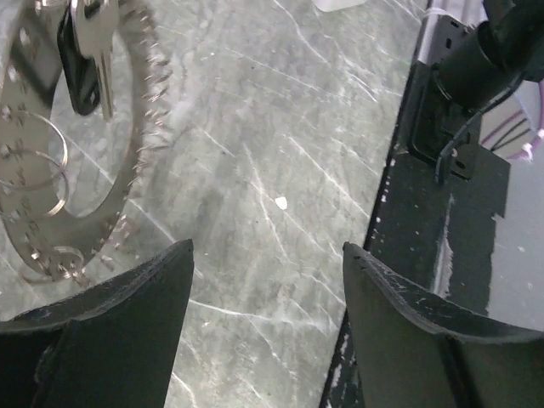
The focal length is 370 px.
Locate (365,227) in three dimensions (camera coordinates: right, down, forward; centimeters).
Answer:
(7.6, 1.9, 29.3)

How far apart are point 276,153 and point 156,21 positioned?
150 millimetres

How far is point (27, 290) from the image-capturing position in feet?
0.704

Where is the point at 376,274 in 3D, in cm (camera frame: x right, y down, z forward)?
(3.0, 2.0, 10.4)

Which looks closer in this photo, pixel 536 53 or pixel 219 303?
pixel 219 303

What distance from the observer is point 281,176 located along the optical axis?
11.31 inches

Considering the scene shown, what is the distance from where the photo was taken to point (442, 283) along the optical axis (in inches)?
11.40

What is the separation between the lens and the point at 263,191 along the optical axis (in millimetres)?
279

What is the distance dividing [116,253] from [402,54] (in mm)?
332

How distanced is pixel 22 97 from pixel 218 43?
0.756 feet

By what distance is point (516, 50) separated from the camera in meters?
0.274

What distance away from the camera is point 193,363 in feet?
0.738

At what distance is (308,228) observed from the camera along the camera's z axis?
27.8cm

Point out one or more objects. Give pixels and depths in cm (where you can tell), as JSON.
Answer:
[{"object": "black-headed key", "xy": [80, 64], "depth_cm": 12.2}, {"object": "keyring", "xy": [122, 187]}]

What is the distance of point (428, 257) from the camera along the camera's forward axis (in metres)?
0.296

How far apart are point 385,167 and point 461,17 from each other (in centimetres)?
25.2

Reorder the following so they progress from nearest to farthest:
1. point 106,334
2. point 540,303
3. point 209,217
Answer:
point 106,334 → point 209,217 → point 540,303

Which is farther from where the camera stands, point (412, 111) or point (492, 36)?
point (412, 111)
